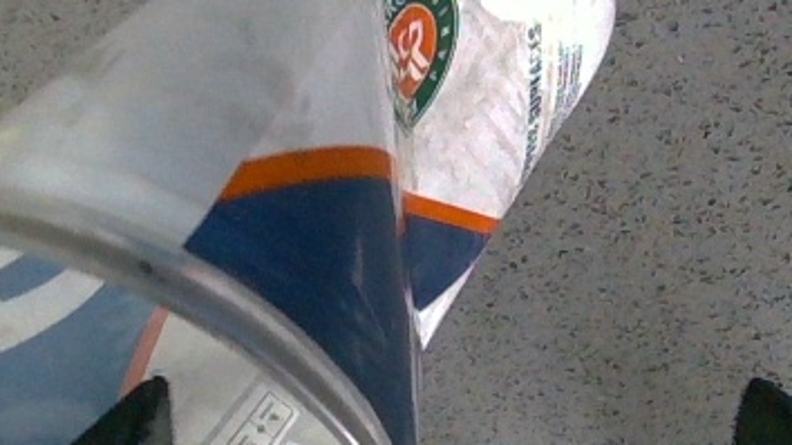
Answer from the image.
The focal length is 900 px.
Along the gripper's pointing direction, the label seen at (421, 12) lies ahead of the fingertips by eight centimetres.
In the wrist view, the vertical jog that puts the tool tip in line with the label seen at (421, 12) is two centimetres up.
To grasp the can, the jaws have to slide left.
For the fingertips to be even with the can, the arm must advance one centimetre.
